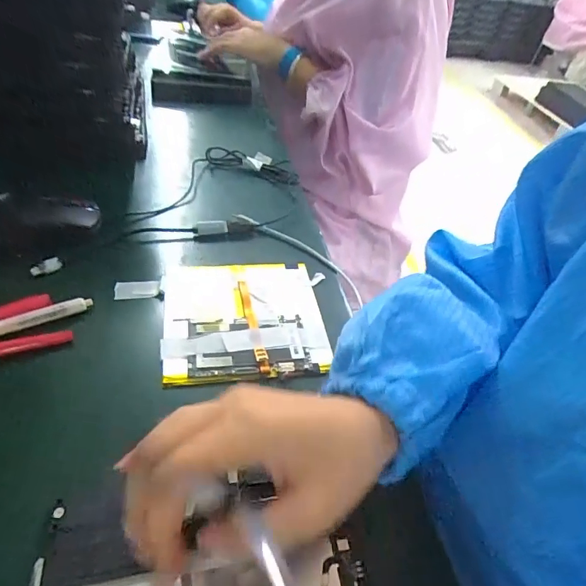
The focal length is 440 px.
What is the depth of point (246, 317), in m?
0.359
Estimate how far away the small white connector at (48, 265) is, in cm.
37.5
